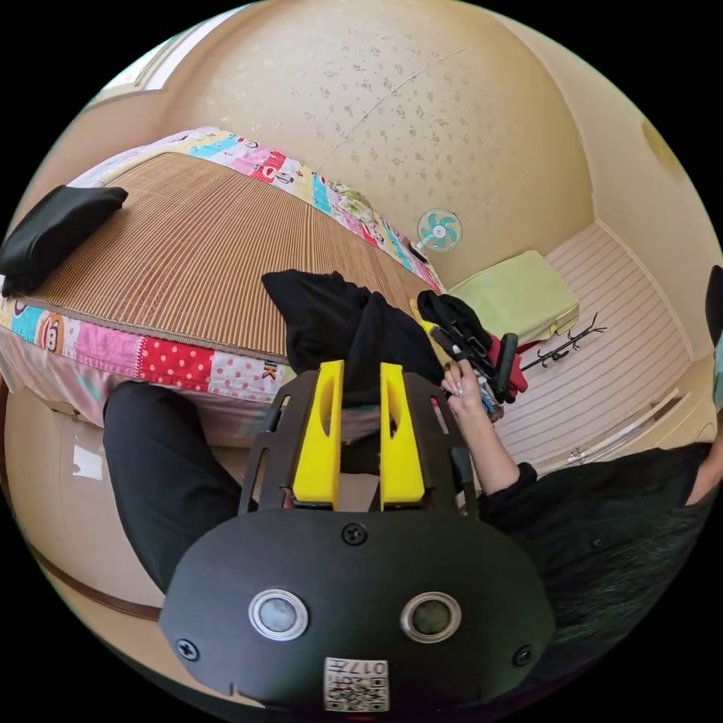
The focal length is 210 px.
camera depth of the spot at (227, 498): 0.8 feet
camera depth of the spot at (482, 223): 6.4 feet
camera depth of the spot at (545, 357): 7.1 feet
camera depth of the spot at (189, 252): 1.2 feet
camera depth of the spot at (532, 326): 6.9 feet
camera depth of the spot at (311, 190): 3.4 feet
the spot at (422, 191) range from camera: 5.3 feet
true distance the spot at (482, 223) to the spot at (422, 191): 2.9 feet
